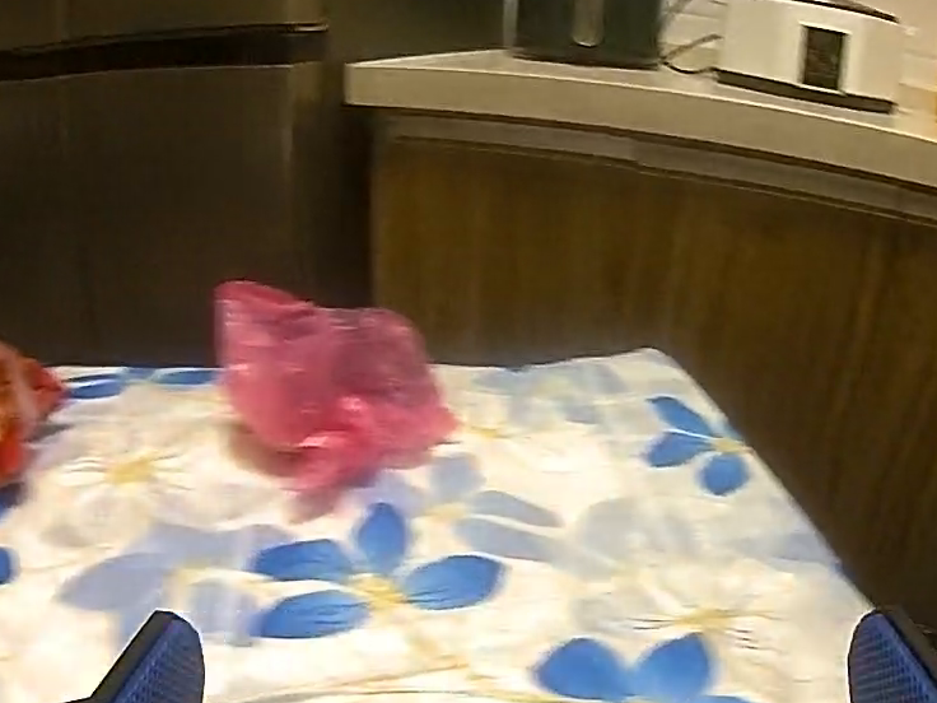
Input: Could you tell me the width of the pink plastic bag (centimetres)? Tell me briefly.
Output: The pink plastic bag measures 9.8 cm across.
